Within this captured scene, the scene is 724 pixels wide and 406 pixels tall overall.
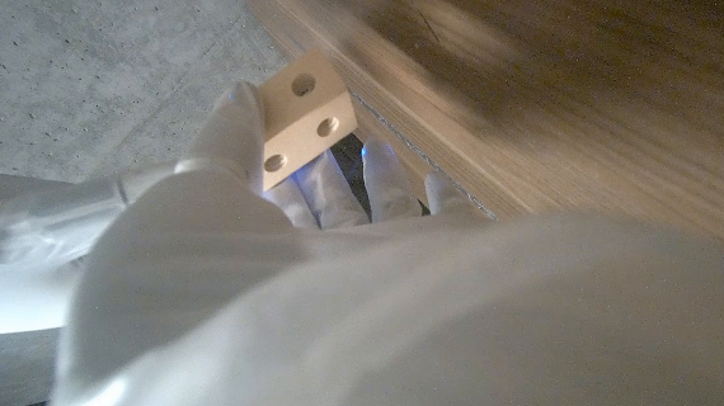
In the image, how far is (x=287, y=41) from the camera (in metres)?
0.513

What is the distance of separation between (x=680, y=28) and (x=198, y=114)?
82.4 cm

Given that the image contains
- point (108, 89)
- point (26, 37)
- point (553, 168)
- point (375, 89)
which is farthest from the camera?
point (108, 89)

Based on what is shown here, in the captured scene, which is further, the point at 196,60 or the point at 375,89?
the point at 196,60

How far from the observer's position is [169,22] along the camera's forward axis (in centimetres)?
55.8

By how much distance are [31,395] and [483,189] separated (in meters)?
1.648

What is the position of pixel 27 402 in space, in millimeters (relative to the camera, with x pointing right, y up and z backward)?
(-1255, -688, -988)

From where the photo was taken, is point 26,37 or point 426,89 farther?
point 26,37

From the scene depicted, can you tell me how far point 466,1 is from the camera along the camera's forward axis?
0.130 metres

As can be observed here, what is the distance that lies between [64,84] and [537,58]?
2.517ft

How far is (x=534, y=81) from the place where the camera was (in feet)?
0.435

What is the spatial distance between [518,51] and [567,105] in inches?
1.17

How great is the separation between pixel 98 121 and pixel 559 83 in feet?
2.646

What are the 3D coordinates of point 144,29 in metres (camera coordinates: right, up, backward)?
(-0.433, 0.316, -0.540)

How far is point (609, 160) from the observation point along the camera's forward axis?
0.429 ft

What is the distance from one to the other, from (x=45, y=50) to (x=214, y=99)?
29.9cm

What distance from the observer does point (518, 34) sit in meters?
0.121

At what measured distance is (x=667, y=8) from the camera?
8.1 cm

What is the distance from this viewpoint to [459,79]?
0.176 metres

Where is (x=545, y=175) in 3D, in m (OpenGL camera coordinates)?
(0.108, 0.015, -0.176)

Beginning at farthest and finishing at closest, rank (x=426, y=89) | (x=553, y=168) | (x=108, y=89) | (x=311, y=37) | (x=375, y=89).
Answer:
(x=108, y=89), (x=311, y=37), (x=375, y=89), (x=426, y=89), (x=553, y=168)

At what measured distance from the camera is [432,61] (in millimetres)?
186

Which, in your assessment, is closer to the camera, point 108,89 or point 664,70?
point 664,70
